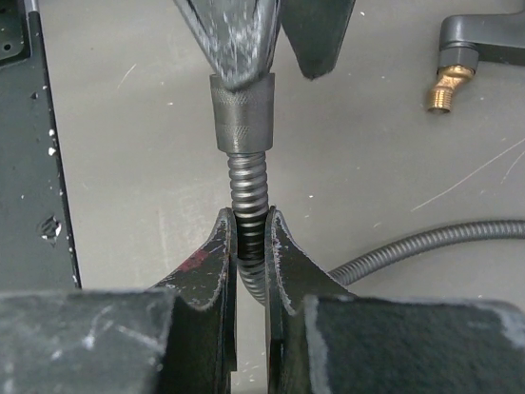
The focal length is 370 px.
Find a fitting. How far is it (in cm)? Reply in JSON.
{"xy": [454, 75], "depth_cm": 28.3}
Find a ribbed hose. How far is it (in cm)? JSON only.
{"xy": [519, 229], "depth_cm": 27.2}
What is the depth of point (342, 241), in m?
0.283
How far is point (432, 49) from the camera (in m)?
0.315
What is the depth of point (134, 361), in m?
0.030
